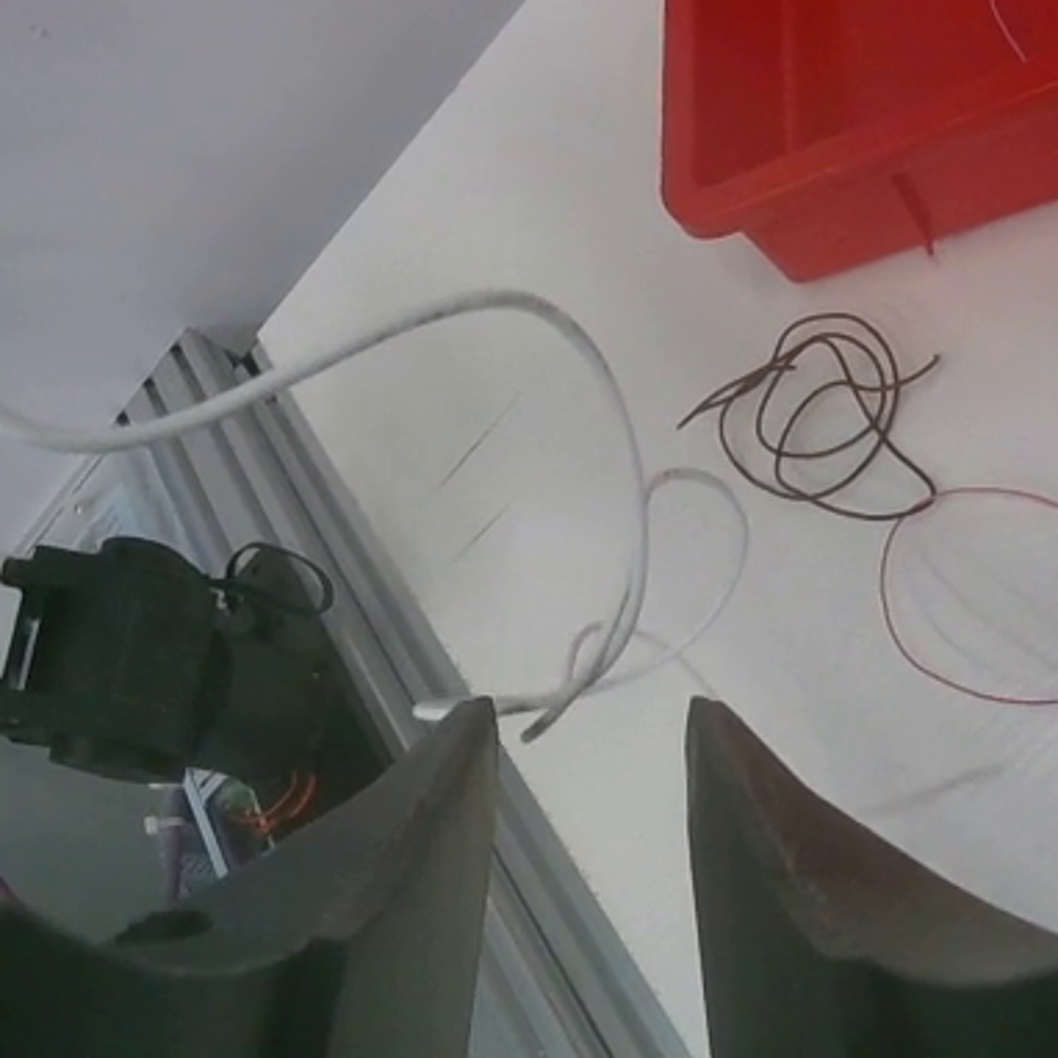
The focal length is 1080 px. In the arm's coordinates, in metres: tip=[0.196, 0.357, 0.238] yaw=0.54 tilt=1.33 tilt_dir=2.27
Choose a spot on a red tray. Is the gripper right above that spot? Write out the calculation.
Red tray: at (832, 31)
Going straight down, the gripper lands at: (1002, 918)
Offset right in the picture ≈ -0.013 m
Offset up in the picture ≈ 0.363 m
Picture right, in the arm's axes = (cos(yaw), sin(yaw)) = (cos(0.54), sin(0.54)) = (0.858, 0.514)
Picture up, in the arm's axes = (-sin(yaw), cos(yaw)) = (-0.514, 0.858)
Move = offset right * picture right + offset up * picture up = -0.013 * (0.858, 0.514) + 0.363 * (-0.514, 0.858) = (-0.198, 0.305) m
Target = tip + move = (0.196, 0.357) + (-0.198, 0.305) = (-0.002, 0.662) m
Distance to move = sqrt((-0.198)^2 + 0.305^2) = 0.364 m
Lined up (within 0.02 m)? 0.364 >= 0.02, so no
